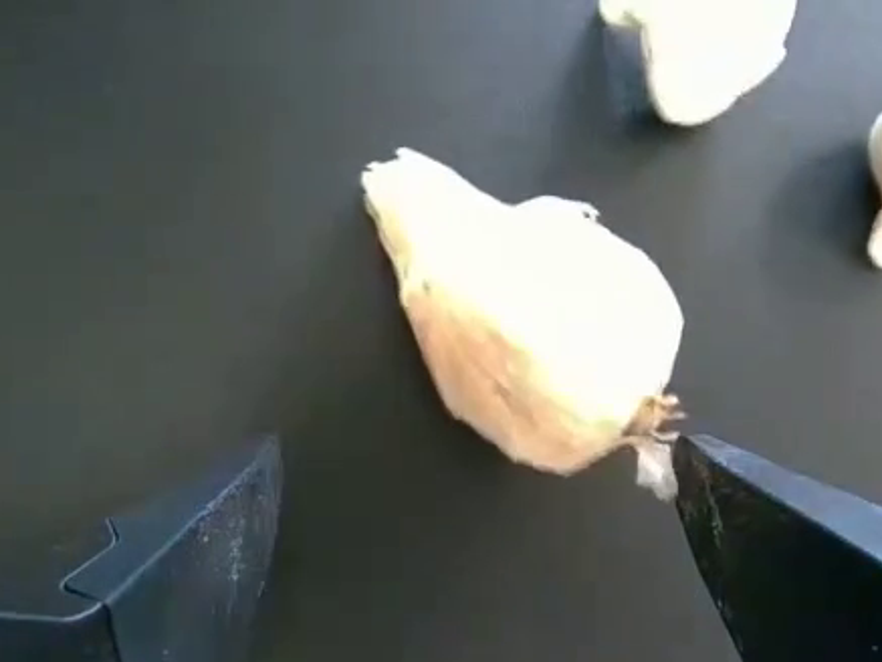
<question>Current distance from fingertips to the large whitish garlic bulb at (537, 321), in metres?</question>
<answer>I'd put it at 0.030 m.</answer>
